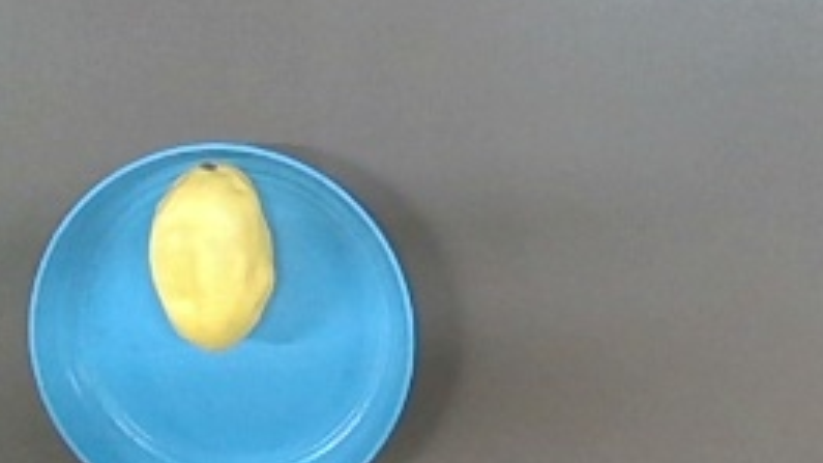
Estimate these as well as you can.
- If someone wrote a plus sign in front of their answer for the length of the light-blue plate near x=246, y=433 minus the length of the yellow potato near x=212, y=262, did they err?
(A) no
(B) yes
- A
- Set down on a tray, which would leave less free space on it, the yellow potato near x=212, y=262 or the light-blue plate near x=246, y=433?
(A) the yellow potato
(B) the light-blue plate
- B
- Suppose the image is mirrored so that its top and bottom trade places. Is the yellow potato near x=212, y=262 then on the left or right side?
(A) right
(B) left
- B
